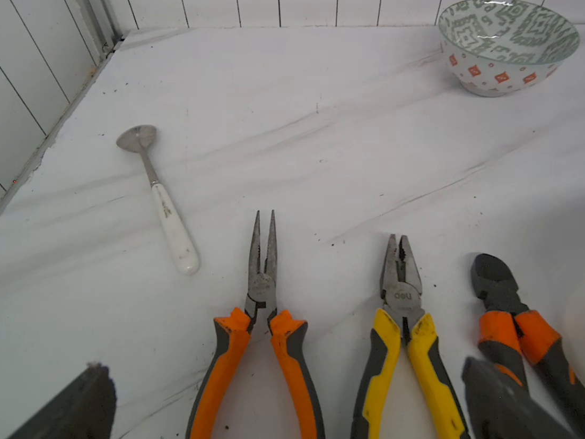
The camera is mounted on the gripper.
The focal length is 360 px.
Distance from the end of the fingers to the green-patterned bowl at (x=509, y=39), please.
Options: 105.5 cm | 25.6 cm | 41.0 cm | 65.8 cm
41.0 cm
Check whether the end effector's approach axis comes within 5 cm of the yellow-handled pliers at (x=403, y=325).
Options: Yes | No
No
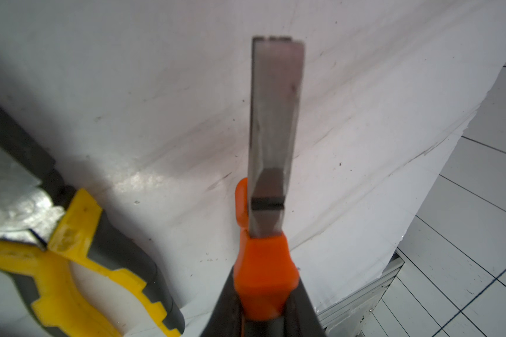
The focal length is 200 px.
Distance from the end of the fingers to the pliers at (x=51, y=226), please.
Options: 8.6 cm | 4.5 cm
8.6 cm
